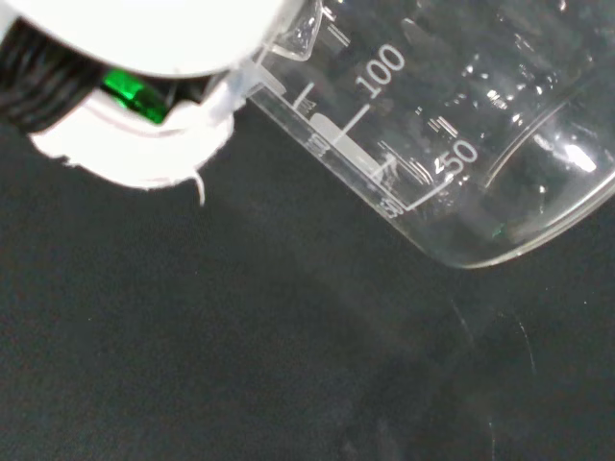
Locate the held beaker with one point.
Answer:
(453, 125)

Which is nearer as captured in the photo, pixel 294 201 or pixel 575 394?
pixel 294 201

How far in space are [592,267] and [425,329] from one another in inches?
4.05

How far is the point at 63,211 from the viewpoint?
0.774 ft

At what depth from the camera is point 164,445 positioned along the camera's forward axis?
0.791ft

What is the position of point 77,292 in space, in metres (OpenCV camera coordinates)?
(-0.093, 0.024, 0.235)

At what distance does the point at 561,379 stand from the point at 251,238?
176 mm

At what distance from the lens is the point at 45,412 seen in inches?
9.00

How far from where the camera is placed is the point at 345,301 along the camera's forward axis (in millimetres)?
270

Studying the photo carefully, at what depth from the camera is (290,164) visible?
0.266m

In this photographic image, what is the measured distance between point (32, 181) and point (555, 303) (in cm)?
25.3

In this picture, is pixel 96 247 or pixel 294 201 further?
pixel 294 201

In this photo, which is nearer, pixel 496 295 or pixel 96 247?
pixel 96 247

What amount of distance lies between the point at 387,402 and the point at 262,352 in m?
0.064

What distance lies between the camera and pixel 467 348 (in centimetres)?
28.7

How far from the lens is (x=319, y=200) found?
269mm

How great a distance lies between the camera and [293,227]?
26.5cm

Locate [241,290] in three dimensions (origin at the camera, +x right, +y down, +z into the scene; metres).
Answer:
(-0.030, 0.026, 0.256)
